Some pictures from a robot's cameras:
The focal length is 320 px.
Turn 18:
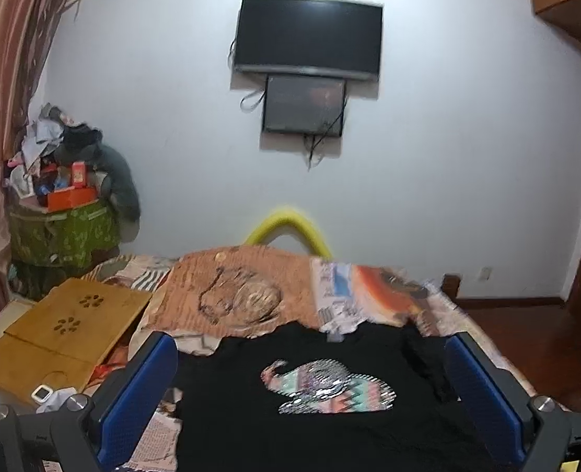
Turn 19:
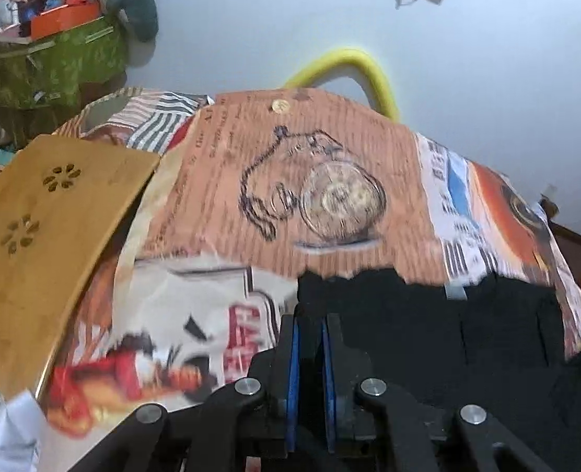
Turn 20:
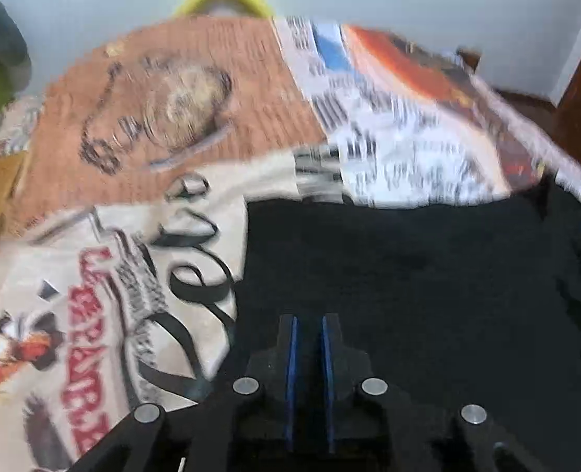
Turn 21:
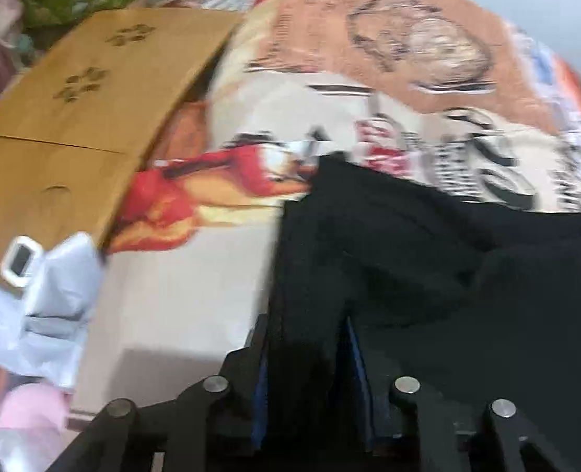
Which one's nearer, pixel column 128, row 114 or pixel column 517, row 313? Pixel column 517, row 313 is closest.
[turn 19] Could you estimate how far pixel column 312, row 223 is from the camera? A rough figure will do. 0.5 m from the camera.
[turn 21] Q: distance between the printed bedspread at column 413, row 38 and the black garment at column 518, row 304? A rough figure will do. Roughly 0.4 m in a straight line.
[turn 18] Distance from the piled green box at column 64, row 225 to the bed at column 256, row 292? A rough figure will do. Approximately 1.1 m.
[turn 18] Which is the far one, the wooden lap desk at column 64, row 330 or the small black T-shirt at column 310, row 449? The wooden lap desk is deeper.
